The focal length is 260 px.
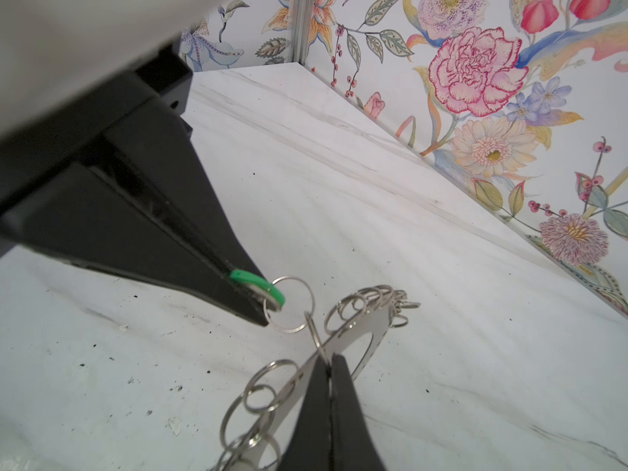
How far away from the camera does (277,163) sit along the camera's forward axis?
431 millimetres

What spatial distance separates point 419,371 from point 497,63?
1.494ft

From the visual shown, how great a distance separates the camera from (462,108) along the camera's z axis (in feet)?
1.534

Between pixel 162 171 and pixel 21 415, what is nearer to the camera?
pixel 162 171

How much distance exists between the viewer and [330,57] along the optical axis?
0.651 m

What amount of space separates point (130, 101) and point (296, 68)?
690 mm

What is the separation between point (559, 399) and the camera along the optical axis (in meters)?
0.288

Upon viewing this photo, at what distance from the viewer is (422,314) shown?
1.044 feet

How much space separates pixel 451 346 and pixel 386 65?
526 millimetres

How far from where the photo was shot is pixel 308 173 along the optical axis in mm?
430

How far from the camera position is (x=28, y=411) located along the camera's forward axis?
0.702 ft

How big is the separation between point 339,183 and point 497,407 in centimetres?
33.0

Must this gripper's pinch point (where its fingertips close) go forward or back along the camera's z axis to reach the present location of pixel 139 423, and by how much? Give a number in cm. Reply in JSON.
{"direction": "forward", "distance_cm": 12.3}

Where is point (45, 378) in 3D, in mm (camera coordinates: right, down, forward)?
(-211, 106, 226)

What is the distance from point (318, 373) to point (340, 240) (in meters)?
0.283

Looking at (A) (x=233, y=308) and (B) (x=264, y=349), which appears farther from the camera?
(B) (x=264, y=349)

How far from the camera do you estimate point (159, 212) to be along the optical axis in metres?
0.087

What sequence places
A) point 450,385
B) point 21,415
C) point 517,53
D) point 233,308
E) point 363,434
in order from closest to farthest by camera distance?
point 363,434, point 233,308, point 21,415, point 450,385, point 517,53

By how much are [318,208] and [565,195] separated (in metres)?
0.402

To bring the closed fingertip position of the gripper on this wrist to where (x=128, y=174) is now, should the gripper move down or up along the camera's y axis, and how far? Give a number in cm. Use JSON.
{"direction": "up", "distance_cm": 6.3}

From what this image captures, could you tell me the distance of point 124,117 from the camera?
0.073 meters

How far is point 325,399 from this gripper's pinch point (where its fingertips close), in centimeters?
2.3

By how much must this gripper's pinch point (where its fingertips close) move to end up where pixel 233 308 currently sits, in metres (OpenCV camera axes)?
(-0.033, -0.021, 0.001)

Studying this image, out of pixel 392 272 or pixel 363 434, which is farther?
pixel 392 272

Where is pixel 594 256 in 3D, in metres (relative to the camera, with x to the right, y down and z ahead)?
(0.457, 0.031, 0.405)

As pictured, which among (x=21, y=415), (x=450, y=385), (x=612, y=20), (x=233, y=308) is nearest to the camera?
(x=233, y=308)

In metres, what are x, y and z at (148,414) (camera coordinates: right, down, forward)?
(-0.130, 0.133, 0.224)
